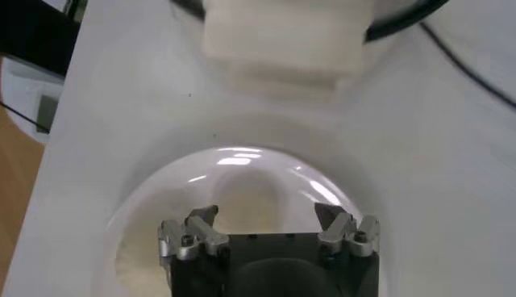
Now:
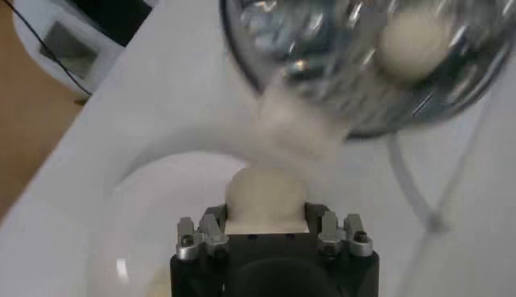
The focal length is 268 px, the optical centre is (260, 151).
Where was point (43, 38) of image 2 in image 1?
[34, 118]
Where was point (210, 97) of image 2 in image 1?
[185, 86]
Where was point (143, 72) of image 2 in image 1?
[98, 87]
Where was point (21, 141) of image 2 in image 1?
hidden
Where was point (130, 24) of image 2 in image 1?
hidden
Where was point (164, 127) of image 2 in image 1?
[144, 142]
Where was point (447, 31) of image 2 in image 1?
out of view
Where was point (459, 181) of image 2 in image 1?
out of view
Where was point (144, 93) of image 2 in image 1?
[107, 111]
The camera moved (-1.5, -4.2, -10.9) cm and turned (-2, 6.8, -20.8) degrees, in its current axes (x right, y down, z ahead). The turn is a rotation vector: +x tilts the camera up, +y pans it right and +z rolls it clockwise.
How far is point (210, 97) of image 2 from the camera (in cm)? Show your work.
Same point in image 1: (185, 86)
Lens distortion: small
With the camera's turn undone = (185, 86) rotated by (2, -6.8, 20.8) degrees = (181, 44)
Parallax in y = 44 - 97 = -53 px
Pixels from centre = 44 - 151 = -107 px
Depth = (focal length * move down - pixels from centre * move ahead) / parallax = (268 * (-4.2) - (-107) * (-10.9)) / (-53) = (-1125.6 - 1166.3) / (-53) = -2291.9 / (-53) = 43.2 cm
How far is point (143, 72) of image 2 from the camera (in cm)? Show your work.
Same point in image 1: (98, 87)
Lens distortion: small
With the camera's turn undone = (98, 87) rotated by (2, -6.8, 20.8) degrees = (89, 7)
Parallax in y = 7 - 72 = -65 px
Pixels from centre = 7 - 151 = -144 px
Depth = (focal length * move down - pixels from centre * move ahead) / parallax = (268 * (-4.2) - (-144) * (-10.9)) / (-65) = (-1125.6 - 1569.6) / (-65) = -2695.2 / (-65) = 41.5 cm
